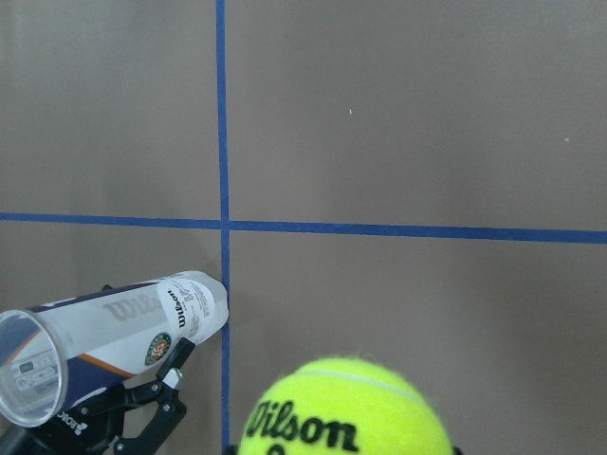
1. Locate a ball and estimate the distance from the camera (inches).
(346, 407), 4.7 inches
2. Please compare the surface at (422, 116) and the surface at (59, 17) and say which is nearer to the camera.
The surface at (422, 116) sits closer.
